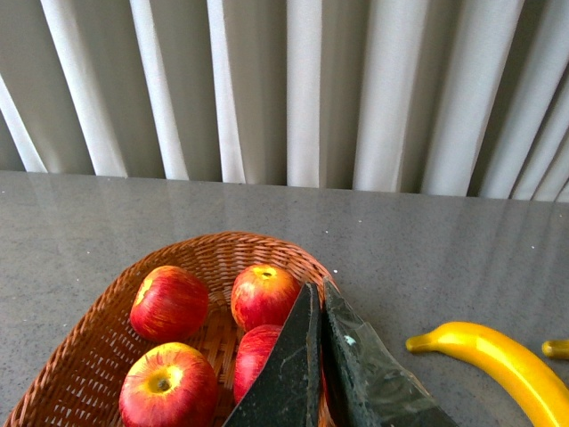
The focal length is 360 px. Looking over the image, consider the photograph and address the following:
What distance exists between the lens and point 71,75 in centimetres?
61.8

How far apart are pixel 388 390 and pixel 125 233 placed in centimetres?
57.5

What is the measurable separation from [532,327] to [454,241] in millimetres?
172

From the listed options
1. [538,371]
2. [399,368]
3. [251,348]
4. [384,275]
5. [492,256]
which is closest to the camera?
[399,368]

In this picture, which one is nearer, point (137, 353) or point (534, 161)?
point (137, 353)

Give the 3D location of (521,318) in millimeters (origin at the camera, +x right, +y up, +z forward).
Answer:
(278, -123, 411)

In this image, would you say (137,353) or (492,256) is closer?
(137,353)

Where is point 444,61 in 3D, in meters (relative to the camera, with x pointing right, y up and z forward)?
(0.264, 0.251, 0.584)

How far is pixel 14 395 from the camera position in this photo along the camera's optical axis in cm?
33.0

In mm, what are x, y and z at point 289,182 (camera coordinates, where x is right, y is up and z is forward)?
(11, 62, 709)

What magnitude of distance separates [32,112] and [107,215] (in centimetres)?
26.8

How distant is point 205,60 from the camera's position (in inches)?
24.69

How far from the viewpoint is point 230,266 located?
0.43 meters

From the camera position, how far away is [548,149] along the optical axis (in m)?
0.60

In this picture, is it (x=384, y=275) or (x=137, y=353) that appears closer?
(x=137, y=353)

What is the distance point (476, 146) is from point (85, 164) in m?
0.79

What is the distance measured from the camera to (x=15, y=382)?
0.34 m

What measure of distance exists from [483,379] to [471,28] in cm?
48.6

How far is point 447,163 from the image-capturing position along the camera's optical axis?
64.6cm

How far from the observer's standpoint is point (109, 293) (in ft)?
1.15

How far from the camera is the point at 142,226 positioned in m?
0.58

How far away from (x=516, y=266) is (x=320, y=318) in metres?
0.53

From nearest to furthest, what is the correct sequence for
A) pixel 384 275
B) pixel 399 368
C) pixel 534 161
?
pixel 399 368 < pixel 384 275 < pixel 534 161
